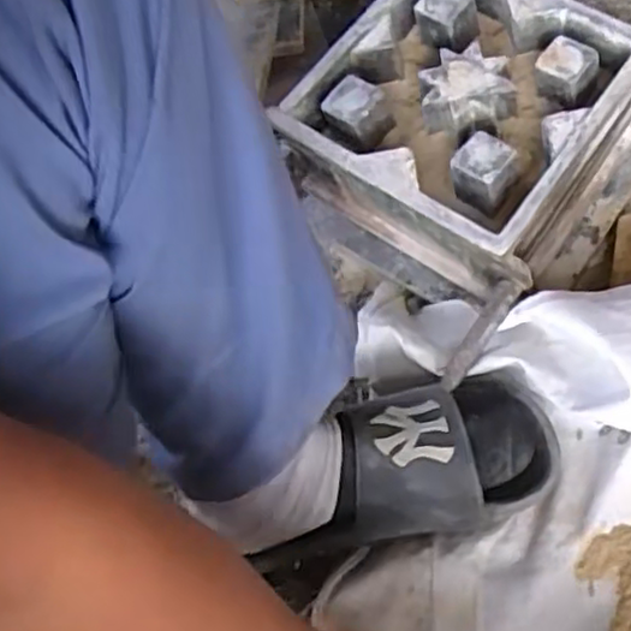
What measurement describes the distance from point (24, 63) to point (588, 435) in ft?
1.524

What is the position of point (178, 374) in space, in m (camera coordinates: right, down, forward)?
(-0.070, 0.030, 0.474)

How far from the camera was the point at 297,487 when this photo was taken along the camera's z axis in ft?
1.807

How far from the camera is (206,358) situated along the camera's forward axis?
474 mm

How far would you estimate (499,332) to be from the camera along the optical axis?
2.010 ft

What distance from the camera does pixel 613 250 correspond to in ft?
2.141

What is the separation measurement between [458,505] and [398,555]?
0.199ft

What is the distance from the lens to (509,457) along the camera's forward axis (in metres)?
0.550

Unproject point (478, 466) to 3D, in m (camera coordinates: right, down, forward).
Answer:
(0.117, 0.104, 0.557)

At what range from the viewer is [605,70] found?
61.0 centimetres

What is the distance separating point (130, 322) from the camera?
44.0 centimetres

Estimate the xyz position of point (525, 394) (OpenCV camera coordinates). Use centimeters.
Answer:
(16.2, 6.0, 59.4)

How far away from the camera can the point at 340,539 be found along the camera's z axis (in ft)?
1.992

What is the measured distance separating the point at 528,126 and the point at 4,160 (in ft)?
1.405

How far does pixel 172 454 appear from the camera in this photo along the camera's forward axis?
529 millimetres

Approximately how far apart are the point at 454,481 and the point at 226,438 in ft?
0.522

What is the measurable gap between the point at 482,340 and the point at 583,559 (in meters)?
0.173
